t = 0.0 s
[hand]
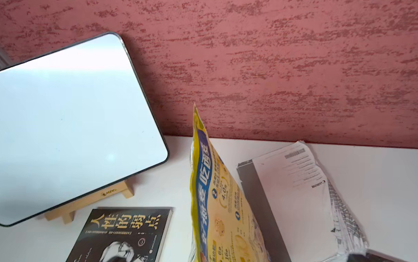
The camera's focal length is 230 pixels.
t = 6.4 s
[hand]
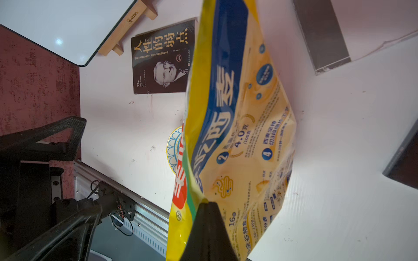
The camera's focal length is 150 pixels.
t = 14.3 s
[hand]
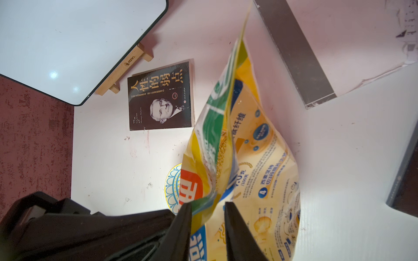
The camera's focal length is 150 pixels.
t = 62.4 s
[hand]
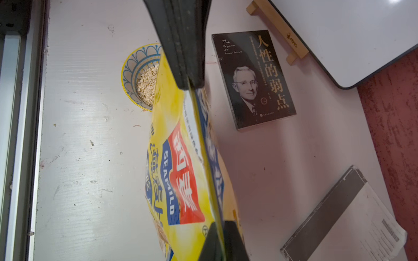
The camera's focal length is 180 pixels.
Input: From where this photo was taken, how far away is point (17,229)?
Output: Looks like 27.9 cm.
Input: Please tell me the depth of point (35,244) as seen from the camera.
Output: It's roughly 27.7 cm from the lens.
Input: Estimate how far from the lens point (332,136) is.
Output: 41.0 cm from the camera.
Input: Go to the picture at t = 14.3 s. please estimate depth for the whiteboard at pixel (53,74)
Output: The whiteboard at pixel (53,74) sits about 37.5 cm away.
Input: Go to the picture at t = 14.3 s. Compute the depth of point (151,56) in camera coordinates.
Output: Point (151,56) sits about 40.3 cm away.
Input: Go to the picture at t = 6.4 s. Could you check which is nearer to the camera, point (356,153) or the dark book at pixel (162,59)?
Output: Point (356,153), it seems.
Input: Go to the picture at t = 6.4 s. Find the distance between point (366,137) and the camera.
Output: It's 23.0 cm away.
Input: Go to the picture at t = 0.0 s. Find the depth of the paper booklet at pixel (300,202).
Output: Roughly 46.5 cm.
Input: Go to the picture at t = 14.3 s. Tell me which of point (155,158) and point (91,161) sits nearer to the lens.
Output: Looks like point (155,158).
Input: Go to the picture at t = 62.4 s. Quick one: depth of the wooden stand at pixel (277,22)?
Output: The camera is 39.0 cm from the wooden stand at pixel (277,22).
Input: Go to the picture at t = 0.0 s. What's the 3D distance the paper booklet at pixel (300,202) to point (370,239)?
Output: Around 13.4 cm, point to point.
